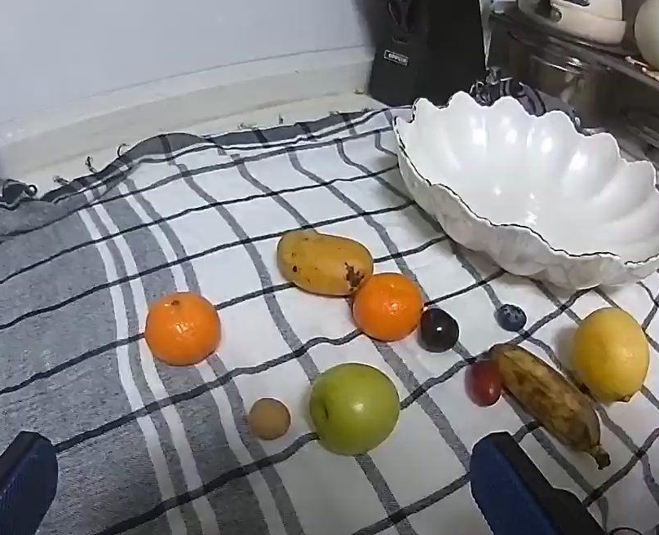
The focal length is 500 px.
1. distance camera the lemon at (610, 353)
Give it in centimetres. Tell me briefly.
Roughly 27.8 centimeters from the viewpoint.
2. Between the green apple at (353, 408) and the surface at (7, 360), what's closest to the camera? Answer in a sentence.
The green apple at (353, 408) sits closer.
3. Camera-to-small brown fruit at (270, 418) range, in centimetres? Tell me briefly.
Around 26.2 centimeters.
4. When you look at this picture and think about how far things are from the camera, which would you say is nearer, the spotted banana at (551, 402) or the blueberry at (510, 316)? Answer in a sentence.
It's the spotted banana.
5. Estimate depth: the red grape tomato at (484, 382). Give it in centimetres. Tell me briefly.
Estimated at 29.2 centimeters.
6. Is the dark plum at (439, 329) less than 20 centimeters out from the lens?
No
